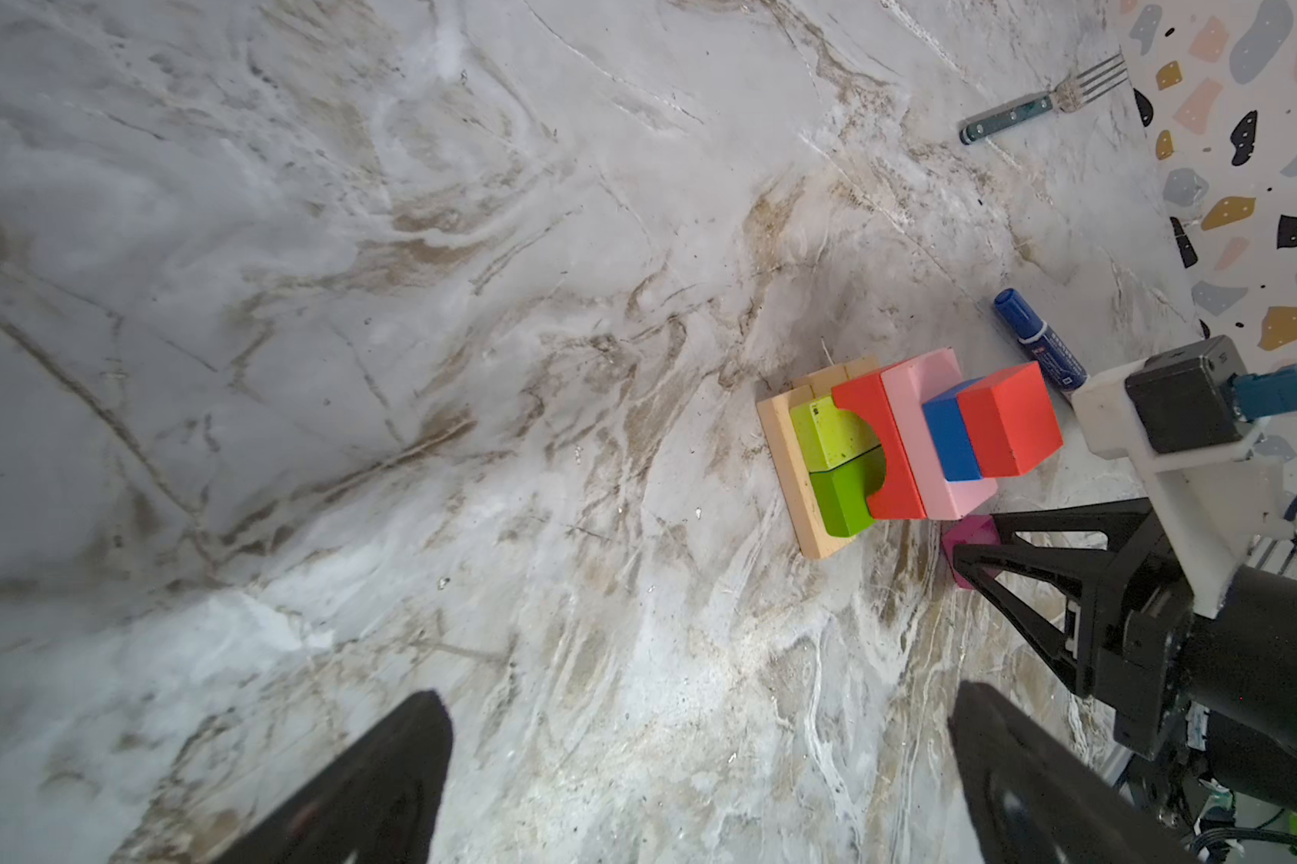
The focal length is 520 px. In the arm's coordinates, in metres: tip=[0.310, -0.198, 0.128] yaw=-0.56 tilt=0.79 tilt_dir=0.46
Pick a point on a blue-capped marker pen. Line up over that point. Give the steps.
Blue-capped marker pen: pixel (1042, 346)
Spot straight below the gripper: (553, 624)
Error right in the picture ≈ 0.317 m
Error up in the picture ≈ 0.146 m
Picture right, in the arm's axes = (cos(yaw), sin(yaw)) = (cos(-0.56), sin(-0.56)) = (0.847, -0.531)
Picture up, in the arm's axes = (-sin(yaw), cos(yaw)) = (0.531, 0.847)
Move = error right × picture right + error up × picture up = 0.317 × (0.847, -0.531) + 0.146 × (0.531, 0.847) = (0.346, -0.045) m
Goal = tip + move = (0.310, -0.198) + (0.346, -0.045) = (0.656, -0.243) m
Length of the move = √(0.346² + (-0.045)²) = 0.349 m
Lined up to begin with (within 0.02 m)? 0.349 ≥ 0.02, so no
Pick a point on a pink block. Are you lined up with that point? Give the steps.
Pink block: pixel (917, 397)
Spot straight below the gripper: (553, 624)
Error right in the picture ≈ 0.118 m
Error up in the picture ≈ 0.079 m
Picture right, in the arm's axes = (cos(yaw), sin(yaw)) = (cos(-0.56), sin(-0.56)) = (0.847, -0.531)
Picture up, in the arm's axes = (-sin(yaw), cos(yaw)) = (0.531, 0.847)
Move = error right × picture right + error up × picture up = 0.118 × (0.847, -0.531) + 0.079 × (0.531, 0.847) = (0.142, 0.004) m
Goal = tip + move = (0.310, -0.198) + (0.142, 0.004) = (0.452, -0.194) m
Length of the move = √(0.142² + 0.004²) = 0.142 m
Lined up (within 0.02 m)? 0.142 ≥ 0.02, so no
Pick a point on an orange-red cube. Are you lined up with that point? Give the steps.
Orange-red cube: pixel (1009, 420)
Spot straight below the gripper: (553, 624)
Error right in the picture ≈ 0.126 m
Error up in the picture ≈ 0.066 m
Picture right, in the arm's axes = (cos(yaw), sin(yaw)) = (cos(-0.56), sin(-0.56)) = (0.847, -0.531)
Picture up, in the arm's axes = (-sin(yaw), cos(yaw)) = (0.531, 0.847)
Move = error right × picture right + error up × picture up = 0.126 × (0.847, -0.531) + 0.066 × (0.531, 0.847) = (0.142, -0.011) m
Goal = tip + move = (0.310, -0.198) + (0.142, -0.011) = (0.452, -0.209) m
Length of the move = √(0.142² + (-0.011)²) = 0.142 m
Lined up (within 0.02 m)? 0.142 ≥ 0.02, so no
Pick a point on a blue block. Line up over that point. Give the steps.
Blue block: pixel (949, 436)
Spot straight below the gripper: (553, 624)
Error right in the picture ≈ 0.123 m
Error up in the picture ≈ 0.064 m
Picture right, in the arm's axes = (cos(yaw), sin(yaw)) = (cos(-0.56), sin(-0.56)) = (0.847, -0.531)
Picture up, in the arm's axes = (-sin(yaw), cos(yaw)) = (0.531, 0.847)
Move = error right × picture right + error up × picture up = 0.123 × (0.847, -0.531) + 0.064 × (0.531, 0.847) = (0.138, -0.011) m
Goal = tip + move = (0.310, -0.198) + (0.138, -0.011) = (0.448, -0.209) m
Length of the move = √(0.138² + (-0.011)²) = 0.138 m
Lined up to begin with (within 0.02 m)? 0.138 ≥ 0.02, so no
